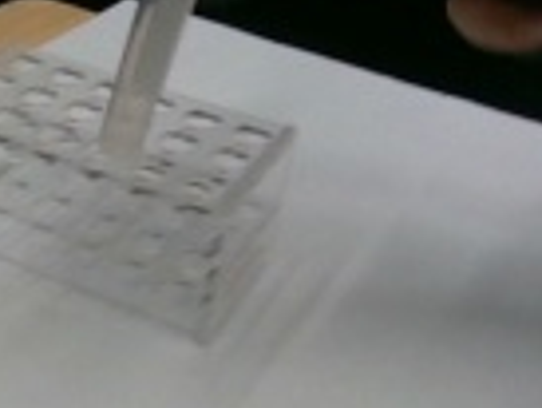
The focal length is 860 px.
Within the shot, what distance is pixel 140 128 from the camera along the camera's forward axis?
0.917 feet

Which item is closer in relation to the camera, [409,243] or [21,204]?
[21,204]

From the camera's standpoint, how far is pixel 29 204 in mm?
399

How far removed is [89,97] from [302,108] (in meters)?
0.200

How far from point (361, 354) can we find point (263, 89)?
0.810 feet

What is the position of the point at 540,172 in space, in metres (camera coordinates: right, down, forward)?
(0.154, -0.016, 0.545)

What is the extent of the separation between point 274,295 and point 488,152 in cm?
20.5

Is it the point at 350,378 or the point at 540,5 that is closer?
the point at 540,5

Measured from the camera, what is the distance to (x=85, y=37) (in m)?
0.613

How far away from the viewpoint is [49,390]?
0.334m

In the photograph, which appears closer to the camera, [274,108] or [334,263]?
[334,263]

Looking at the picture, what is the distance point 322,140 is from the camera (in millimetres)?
538

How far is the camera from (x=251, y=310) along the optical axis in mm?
397

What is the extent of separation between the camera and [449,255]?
459mm

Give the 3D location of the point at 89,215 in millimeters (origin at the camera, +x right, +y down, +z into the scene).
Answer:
(-84, 5, 389)

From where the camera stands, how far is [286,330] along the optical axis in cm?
39.0

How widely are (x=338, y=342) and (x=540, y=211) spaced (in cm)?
17.4
